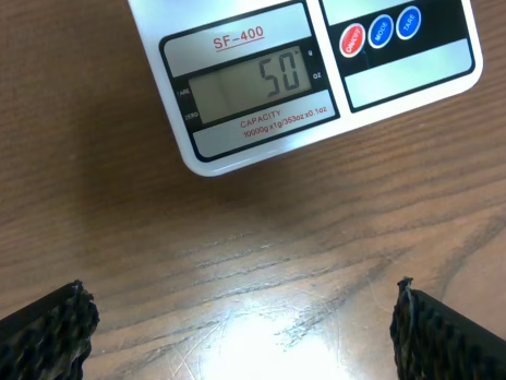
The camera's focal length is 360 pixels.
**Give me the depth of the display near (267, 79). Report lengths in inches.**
6.1in

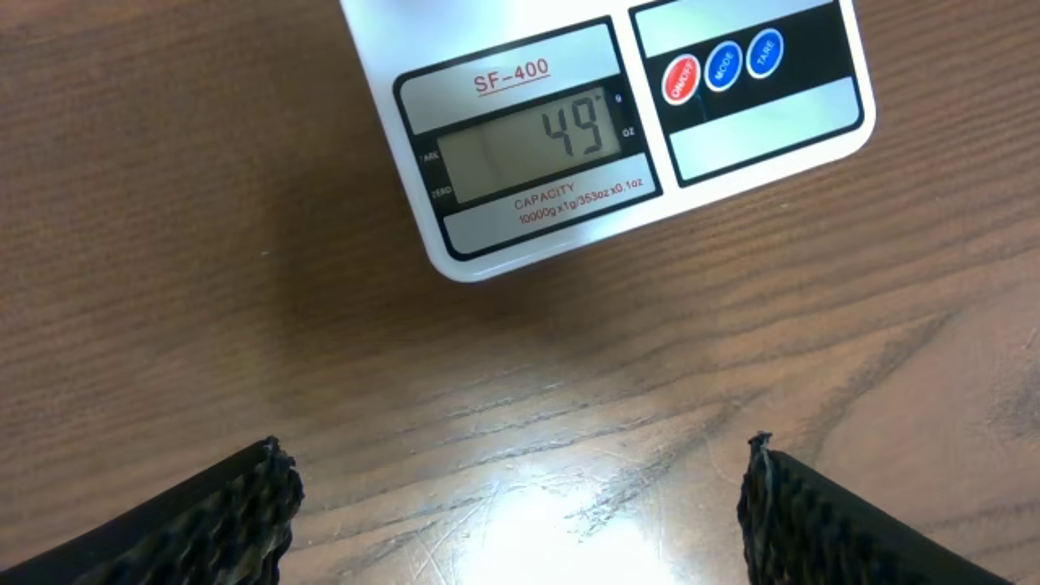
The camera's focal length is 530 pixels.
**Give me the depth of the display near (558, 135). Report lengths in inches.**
6.1in

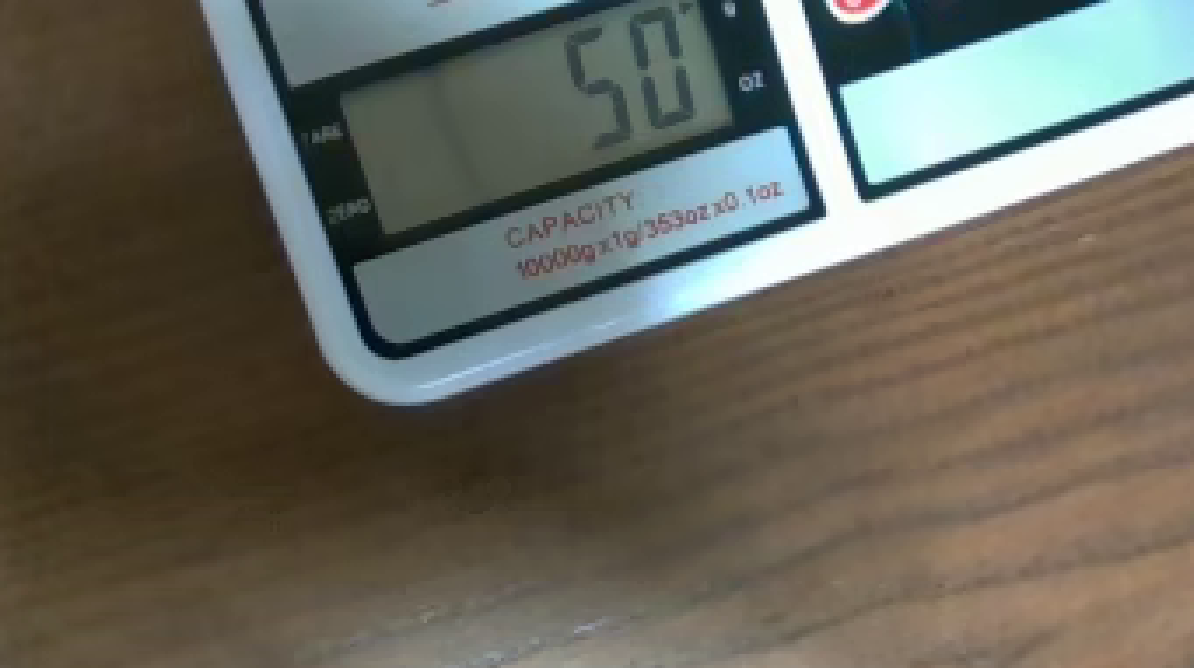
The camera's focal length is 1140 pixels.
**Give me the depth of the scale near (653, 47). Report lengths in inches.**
6.1in

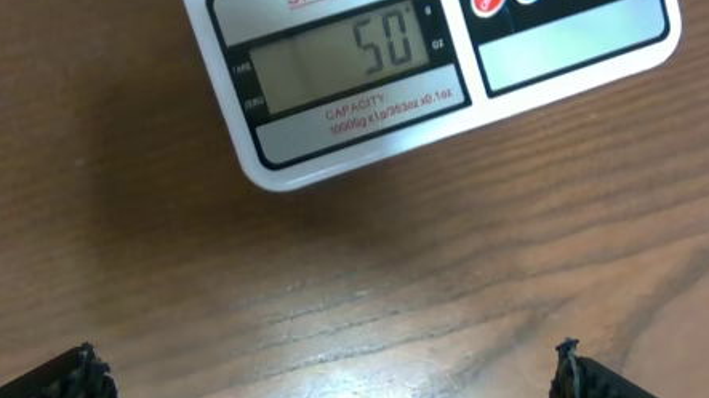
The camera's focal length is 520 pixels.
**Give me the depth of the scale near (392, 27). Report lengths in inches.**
6.1in

